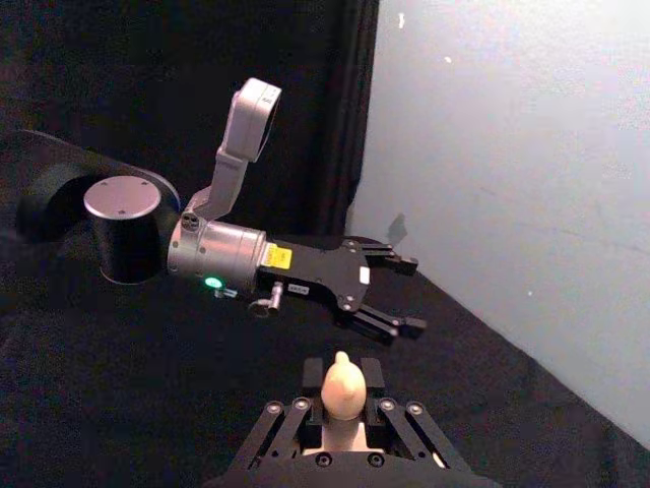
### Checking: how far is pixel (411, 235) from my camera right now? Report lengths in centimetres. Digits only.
78.1

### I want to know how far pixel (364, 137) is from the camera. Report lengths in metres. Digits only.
0.950

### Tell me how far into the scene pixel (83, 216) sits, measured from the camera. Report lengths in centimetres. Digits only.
36.2

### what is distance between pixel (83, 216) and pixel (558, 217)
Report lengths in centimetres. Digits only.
52.4

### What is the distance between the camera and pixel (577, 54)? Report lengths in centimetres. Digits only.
46.5

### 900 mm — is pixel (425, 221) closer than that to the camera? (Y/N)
Y

